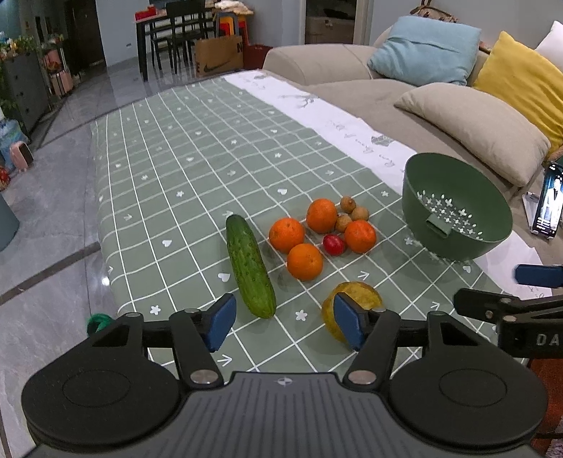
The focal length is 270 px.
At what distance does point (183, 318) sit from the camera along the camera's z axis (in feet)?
0.302

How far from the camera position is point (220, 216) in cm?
39.7

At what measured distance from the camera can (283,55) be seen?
908 millimetres

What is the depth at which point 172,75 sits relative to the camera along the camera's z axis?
2391 millimetres

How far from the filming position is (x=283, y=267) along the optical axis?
339mm

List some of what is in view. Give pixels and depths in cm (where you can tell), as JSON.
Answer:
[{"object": "tilted green colander", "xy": [473, 246], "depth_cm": 27.5}, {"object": "cucumber", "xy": [250, 265], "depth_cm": 29.9}, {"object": "lit phone", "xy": [550, 203]}, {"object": "green checked tablecloth", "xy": [196, 166], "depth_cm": 48.4}, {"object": "large yellow-green fruit", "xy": [361, 295]}, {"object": "small red fruit", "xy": [334, 245], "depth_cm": 33.9}]

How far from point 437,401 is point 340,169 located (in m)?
0.467

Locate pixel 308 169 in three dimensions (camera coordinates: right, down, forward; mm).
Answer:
(49, -108, 478)

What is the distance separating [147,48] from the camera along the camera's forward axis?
2960mm

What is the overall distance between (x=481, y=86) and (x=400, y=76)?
0.343 m

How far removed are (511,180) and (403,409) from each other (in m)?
0.671

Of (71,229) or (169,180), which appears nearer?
(169,180)

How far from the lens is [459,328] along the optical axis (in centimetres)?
7.4

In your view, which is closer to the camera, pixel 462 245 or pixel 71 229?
pixel 462 245

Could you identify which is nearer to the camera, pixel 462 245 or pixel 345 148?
pixel 462 245

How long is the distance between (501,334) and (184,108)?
81.9 centimetres

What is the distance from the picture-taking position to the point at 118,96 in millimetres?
2146

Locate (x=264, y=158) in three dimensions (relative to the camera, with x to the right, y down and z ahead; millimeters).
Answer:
(-33, -134, 499)
